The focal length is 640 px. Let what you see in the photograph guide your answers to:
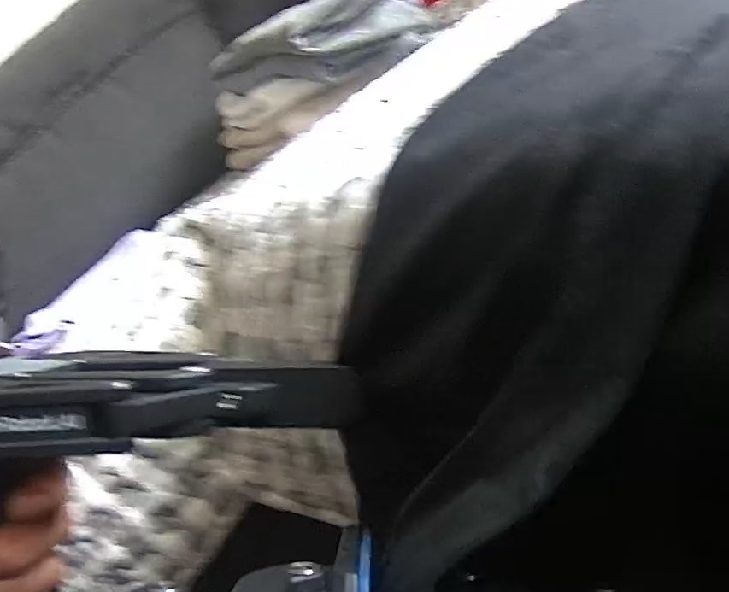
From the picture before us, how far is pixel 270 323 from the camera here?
0.292 m

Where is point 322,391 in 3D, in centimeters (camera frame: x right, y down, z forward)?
(-1.2, 2.7, 18.0)

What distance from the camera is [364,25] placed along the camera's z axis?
54.0 centimetres

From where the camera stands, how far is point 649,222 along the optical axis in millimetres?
101

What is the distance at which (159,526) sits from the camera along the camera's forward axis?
1.222 feet

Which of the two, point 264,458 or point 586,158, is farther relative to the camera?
point 264,458

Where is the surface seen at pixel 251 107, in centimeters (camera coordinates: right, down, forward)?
(-11.4, -19.5, 62.6)

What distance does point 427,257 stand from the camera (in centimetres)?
15.5

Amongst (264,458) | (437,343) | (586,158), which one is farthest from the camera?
(264,458)

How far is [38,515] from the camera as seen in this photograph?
0.618 feet

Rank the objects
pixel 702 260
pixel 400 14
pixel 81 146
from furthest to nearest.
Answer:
pixel 81 146 → pixel 400 14 → pixel 702 260

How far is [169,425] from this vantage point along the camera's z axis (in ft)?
0.556

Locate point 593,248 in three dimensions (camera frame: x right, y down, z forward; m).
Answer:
(0.041, -0.009, 0.110)

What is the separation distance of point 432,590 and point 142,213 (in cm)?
80.4

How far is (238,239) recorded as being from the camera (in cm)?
35.4

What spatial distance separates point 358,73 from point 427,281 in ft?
1.458

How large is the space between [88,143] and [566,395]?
2.840 ft

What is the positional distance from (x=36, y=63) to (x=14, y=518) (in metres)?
0.903

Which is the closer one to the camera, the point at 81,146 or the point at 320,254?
the point at 320,254

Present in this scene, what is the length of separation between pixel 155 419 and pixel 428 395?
7.4 centimetres

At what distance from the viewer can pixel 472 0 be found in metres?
0.601

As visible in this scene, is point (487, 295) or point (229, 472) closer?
point (487, 295)

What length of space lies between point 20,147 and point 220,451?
69.8cm
